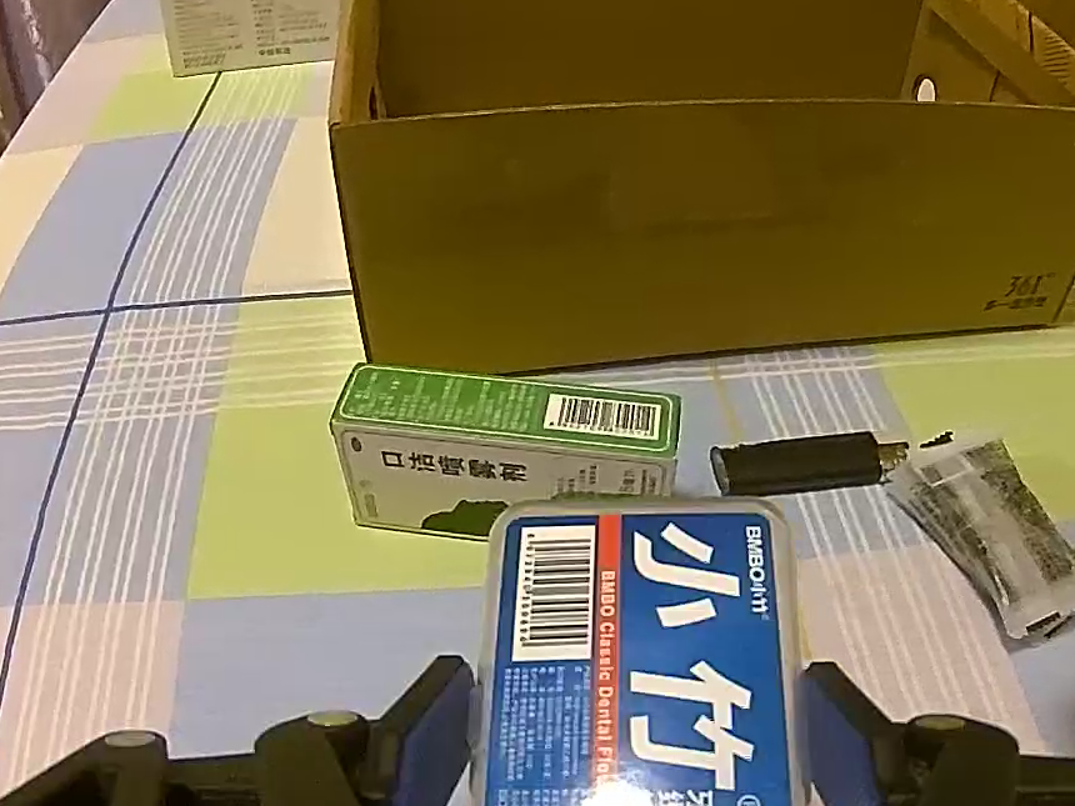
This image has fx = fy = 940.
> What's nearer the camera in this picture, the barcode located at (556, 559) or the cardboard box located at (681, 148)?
The barcode sits closer.
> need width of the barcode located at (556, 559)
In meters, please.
That'd be about 0.013 meters.
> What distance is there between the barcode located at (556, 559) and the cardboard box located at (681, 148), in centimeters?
approx 20.7 centimeters
